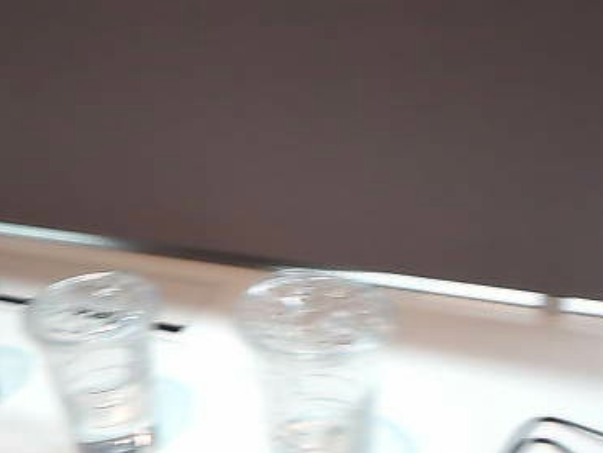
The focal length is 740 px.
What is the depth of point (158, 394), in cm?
62.8
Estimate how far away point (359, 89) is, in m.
0.663
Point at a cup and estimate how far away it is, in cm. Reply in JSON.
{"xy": [92, 319], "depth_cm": 50.9}
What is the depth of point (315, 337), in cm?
43.0
